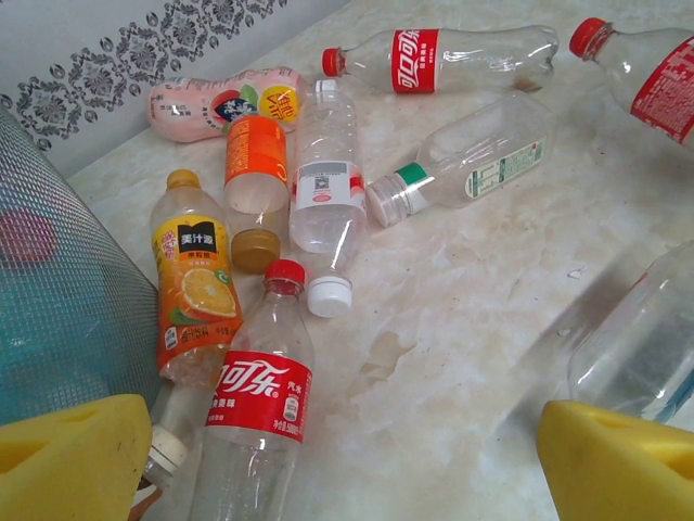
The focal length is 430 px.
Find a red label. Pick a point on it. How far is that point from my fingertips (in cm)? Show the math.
Where the fingertips would meet: at (343, 419), depth ≈ 9.4 cm
Red label: at (264, 388), depth ≈ 25.1 cm
Forward = object depth − fingertip depth = 25.1 − 9.4 = 15.7 cm
Right of the fingertips ≈ -4.5 cm
Down from the fingertips ≈ 3.9 cm
Total distance = √(forward² + right² + down²) = √(15.7² + (-4.5)² + 3.9²) = 16.8 cm
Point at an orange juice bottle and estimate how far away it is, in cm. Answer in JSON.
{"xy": [201, 319], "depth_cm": 28.6}
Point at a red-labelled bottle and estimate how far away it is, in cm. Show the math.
Position in the image: (256, 418)
Edges: (218, 386), (307, 402)
Size in the image = √((307 − 218)² + (402 − 386)²) = 90 px
Real size ≈ 5.5 cm
Distance from the camera = focal length × real size / size in the image = 430 × 5.5 / 90 = 26.3 cm
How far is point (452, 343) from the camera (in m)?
0.311
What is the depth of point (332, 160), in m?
0.353
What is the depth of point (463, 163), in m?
0.348
